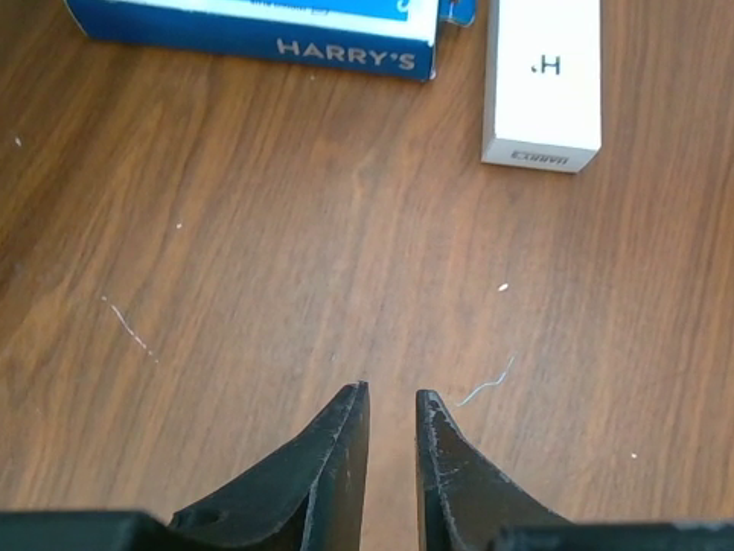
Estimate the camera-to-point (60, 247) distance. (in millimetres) 321 millimeters.
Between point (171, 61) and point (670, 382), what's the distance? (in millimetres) Around 329 millimeters, point to point.
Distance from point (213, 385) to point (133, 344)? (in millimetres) Roughly 46 millimeters.
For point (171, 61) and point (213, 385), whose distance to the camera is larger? Farther: point (171, 61)
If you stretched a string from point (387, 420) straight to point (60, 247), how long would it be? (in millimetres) 191 millimeters or so.
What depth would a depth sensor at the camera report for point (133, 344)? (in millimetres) Approximately 308 millimeters.
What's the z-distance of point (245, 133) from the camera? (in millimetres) Point (245, 133) sits about 339 millimeters away.
